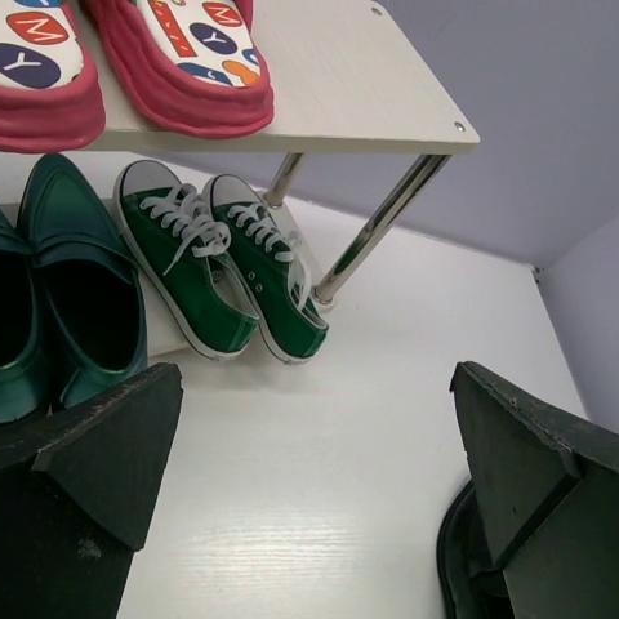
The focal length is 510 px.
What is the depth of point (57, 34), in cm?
21.1
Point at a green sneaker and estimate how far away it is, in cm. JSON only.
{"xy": [274, 271], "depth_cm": 54.9}
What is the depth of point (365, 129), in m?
0.367
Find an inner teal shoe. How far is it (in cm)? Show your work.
Pixel: (81, 261)
Edge pixels: (37, 285), (133, 266)
Size in the image = sqrt((133 - 37)**2 + (285 - 266)**2) = 98 px
True size ~ 8.5 cm
Distance = focal length * true size / size in the image = 510 * 8.5 / 98 = 44.2 cm
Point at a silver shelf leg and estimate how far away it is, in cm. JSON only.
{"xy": [423, 170], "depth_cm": 47.9}
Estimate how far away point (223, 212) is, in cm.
58.9
